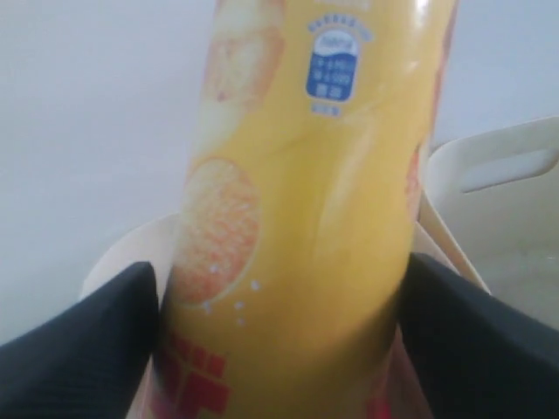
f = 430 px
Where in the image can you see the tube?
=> <306, 219>
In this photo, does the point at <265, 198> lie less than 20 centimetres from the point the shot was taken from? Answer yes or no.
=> Yes.
